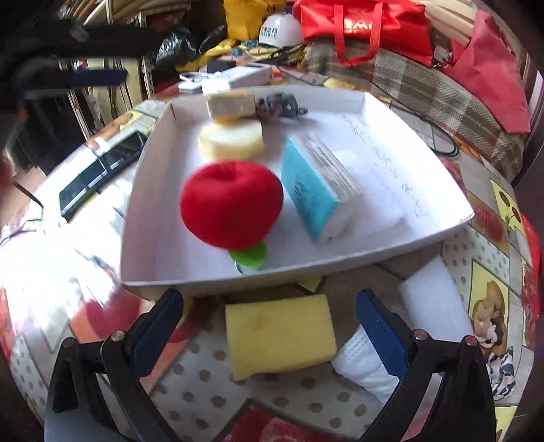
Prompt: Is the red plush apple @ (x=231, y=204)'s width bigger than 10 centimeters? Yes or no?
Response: No.

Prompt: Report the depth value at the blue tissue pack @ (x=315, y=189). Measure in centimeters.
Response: Approx. 13.3 centimeters.

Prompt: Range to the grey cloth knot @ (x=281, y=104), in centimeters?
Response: Approx. 21.9 centimeters.

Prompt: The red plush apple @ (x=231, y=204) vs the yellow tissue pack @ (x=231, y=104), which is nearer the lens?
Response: The red plush apple.

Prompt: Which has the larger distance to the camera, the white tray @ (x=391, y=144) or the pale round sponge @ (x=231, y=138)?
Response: The white tray.

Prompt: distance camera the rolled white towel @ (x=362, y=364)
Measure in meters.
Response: Approx. 0.089 meters.

